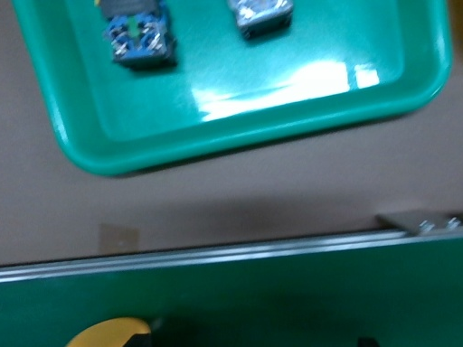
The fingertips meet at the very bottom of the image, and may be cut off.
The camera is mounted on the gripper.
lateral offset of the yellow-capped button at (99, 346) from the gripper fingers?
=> Left 7.7 cm.
